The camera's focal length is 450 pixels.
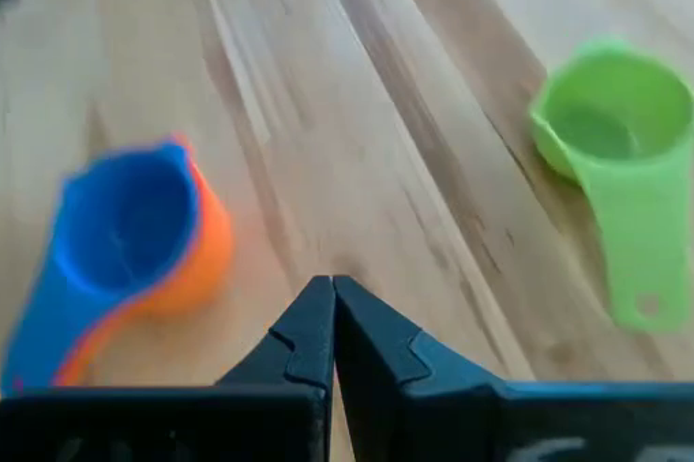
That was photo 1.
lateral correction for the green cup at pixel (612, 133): Right: 6 inches
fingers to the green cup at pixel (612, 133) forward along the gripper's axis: 6 inches
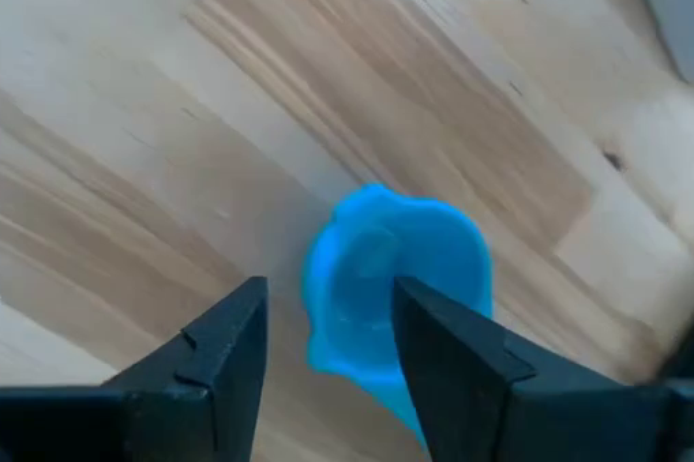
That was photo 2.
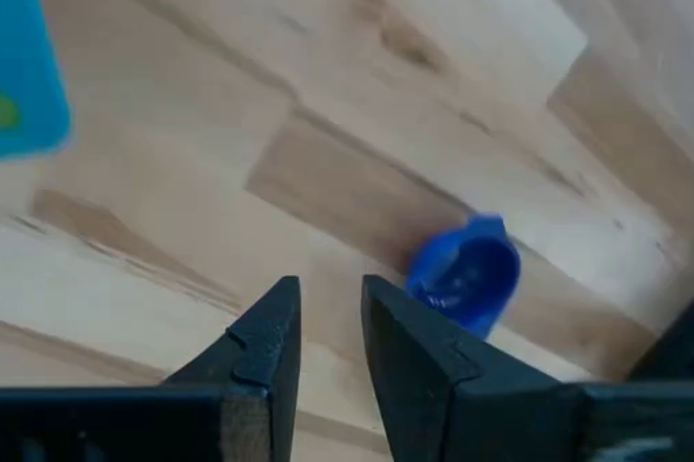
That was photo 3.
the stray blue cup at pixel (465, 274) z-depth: 8 inches
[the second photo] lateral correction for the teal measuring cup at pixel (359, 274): Right
